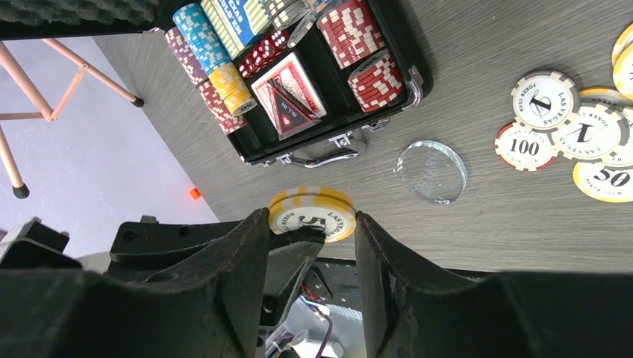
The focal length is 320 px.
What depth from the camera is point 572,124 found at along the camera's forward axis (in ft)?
0.645

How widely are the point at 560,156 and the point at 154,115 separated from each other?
72.2 centimetres

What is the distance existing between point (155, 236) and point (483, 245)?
0.279 m

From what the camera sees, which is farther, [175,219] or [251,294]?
[175,219]

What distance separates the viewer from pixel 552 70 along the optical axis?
195mm

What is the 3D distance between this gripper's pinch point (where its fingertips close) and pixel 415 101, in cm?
13.1

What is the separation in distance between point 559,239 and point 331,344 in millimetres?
567

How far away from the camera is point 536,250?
10.61 inches

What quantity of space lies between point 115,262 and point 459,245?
0.295 meters

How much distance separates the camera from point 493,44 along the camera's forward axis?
20.9 cm

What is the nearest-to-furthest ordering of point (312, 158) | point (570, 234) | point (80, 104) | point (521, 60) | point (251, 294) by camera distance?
1. point (251, 294)
2. point (521, 60)
3. point (570, 234)
4. point (312, 158)
5. point (80, 104)

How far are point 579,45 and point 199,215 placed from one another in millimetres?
821

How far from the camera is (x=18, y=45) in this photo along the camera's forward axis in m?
0.673

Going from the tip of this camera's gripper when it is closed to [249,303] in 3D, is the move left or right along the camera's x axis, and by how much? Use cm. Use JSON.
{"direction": "left", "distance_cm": 1.8}

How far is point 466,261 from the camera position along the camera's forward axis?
12.96 inches

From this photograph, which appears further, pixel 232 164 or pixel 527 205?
pixel 232 164

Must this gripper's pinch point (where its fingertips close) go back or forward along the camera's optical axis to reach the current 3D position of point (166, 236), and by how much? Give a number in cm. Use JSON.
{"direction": "forward", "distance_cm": 3.4}

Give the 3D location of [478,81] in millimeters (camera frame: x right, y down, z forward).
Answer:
(113, -70, 228)

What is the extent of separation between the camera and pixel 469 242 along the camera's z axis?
314 millimetres

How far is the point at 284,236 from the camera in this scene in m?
0.147

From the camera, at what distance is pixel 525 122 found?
0.706 ft

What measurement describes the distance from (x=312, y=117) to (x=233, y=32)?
0.122 m

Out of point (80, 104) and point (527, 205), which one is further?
point (80, 104)

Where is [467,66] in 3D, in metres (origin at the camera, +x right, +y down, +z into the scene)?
(0.105, -0.081, 0.226)

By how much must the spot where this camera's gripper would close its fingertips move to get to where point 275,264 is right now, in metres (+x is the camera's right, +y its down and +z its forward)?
(-0.018, 0.025, 0.011)

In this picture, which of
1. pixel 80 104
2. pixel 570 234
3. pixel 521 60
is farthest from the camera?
pixel 80 104

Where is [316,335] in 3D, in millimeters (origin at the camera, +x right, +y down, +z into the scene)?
(-3, 357, 735)
